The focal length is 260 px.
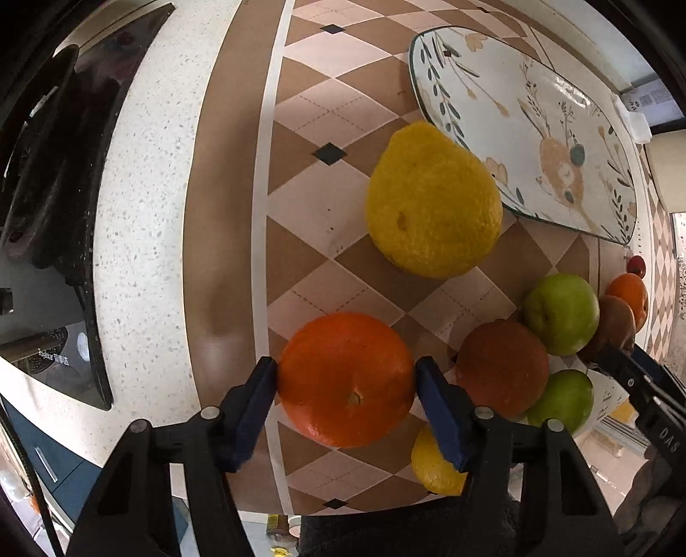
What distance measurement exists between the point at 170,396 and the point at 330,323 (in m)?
0.124

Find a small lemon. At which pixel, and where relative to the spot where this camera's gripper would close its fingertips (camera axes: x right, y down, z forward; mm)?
(433, 467), offset (48, 60, -18)

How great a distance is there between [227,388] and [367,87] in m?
0.205

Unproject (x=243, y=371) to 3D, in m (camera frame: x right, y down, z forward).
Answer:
(-0.058, 0.046, 0.138)

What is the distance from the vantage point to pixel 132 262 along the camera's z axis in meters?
0.125

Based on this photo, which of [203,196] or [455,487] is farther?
[203,196]

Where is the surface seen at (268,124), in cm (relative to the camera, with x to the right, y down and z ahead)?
(-4.5, -9.8, 12.7)

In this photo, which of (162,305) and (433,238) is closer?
(433,238)

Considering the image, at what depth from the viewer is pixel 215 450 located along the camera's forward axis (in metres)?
0.061

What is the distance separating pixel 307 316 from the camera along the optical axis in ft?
0.455

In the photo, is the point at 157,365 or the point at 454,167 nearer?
the point at 454,167

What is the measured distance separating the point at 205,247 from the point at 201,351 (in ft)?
0.197

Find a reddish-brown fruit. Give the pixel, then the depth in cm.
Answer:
(501, 368), 10.6 cm

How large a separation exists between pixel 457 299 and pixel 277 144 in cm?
13.8

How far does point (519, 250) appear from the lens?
0.148 m

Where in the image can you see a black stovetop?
(55,205)

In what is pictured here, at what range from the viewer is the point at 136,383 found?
0.431 ft

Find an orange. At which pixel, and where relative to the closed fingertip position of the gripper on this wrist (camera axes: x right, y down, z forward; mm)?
(347, 379), offset (1, 0, -31)

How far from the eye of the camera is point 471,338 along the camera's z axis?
5.02 inches

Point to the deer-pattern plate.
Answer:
(463, 77)

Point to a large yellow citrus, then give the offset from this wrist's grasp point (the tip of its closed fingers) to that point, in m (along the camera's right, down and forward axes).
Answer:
[433, 201], offset (0.030, -0.065, -0.048)

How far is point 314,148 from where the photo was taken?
0.430 ft

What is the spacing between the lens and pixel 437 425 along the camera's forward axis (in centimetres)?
8.4
